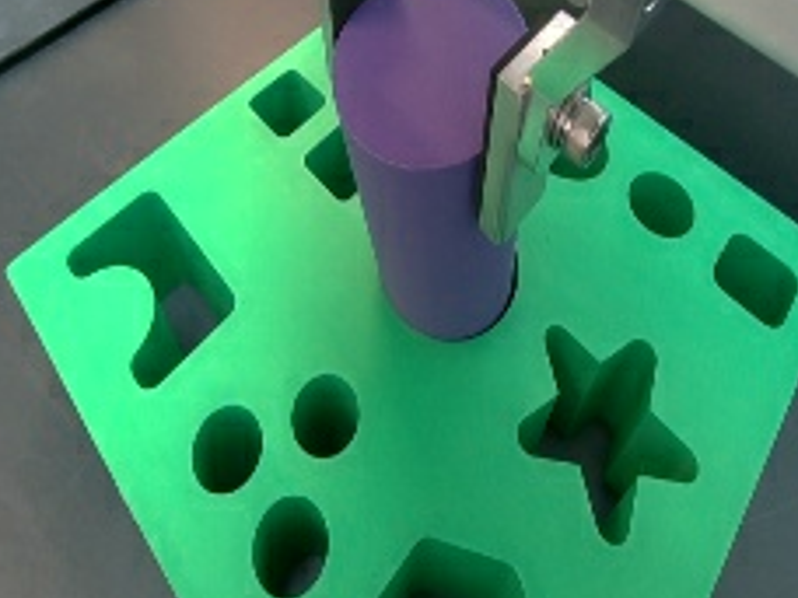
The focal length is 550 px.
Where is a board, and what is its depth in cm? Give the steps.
Pixel: (299, 274)
Edge pixels: (25, 312), (770, 441)
Span in the image = √((770 − 25)² + (441 − 312)²) = 756 px
Actual span ≈ 25.6 cm
Depth = focal length × actual span / span in the image = 550 × 25.6 / 756 = 18.6 cm
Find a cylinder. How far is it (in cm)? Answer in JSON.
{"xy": [442, 204], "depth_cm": 13.7}
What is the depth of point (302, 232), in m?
0.212
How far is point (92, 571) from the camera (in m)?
0.199
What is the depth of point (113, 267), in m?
0.224
